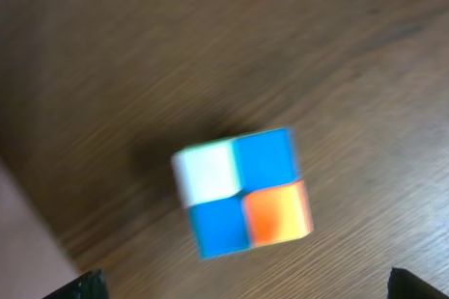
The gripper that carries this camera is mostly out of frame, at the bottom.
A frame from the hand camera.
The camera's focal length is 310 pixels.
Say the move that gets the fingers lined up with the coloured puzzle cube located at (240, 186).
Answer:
right 0 mm, up 8 mm
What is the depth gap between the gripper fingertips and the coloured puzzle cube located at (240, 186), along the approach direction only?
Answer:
about 52 mm
